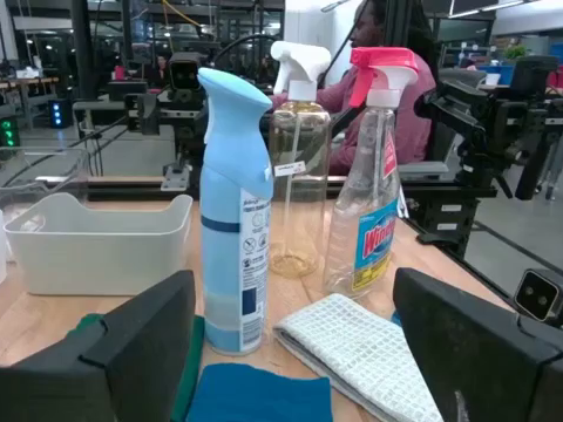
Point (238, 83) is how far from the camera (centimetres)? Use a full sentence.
Along the camera's viewing axis, point (238, 83) is 27.7 cm out.
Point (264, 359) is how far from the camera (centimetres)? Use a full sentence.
Along the camera's viewing axis, point (264, 359) is 34.7 cm out.
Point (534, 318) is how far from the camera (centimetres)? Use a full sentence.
Along the camera's viewing axis, point (534, 318) is 41.2 cm out.
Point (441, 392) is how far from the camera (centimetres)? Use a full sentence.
Along the camera's viewing axis, point (441, 392) is 8.7 cm out.
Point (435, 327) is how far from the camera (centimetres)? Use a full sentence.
Along the camera's viewing axis, point (435, 327) is 8.8 cm out.
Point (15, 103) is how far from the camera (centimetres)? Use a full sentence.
Along the camera's viewing axis, point (15, 103) is 433.0 cm out.
